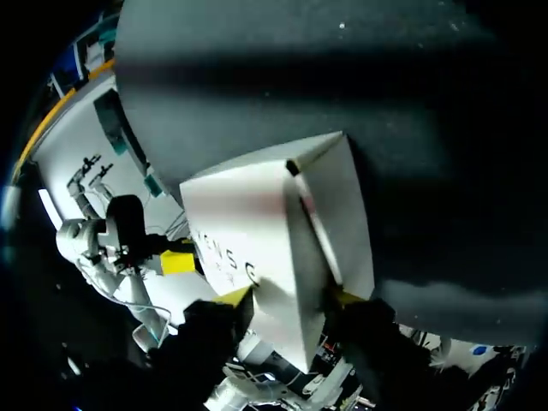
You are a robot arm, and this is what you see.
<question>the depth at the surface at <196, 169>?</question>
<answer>22.5 centimeters</answer>
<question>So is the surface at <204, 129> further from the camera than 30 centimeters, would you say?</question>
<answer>nope</answer>
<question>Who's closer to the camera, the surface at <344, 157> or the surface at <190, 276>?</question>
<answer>the surface at <344, 157></answer>
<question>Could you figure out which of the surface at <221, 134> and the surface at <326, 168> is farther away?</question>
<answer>the surface at <221, 134></answer>
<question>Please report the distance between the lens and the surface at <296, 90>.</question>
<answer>6.9 centimeters</answer>
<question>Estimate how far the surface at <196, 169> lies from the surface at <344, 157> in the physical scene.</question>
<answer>21.9 centimeters</answer>
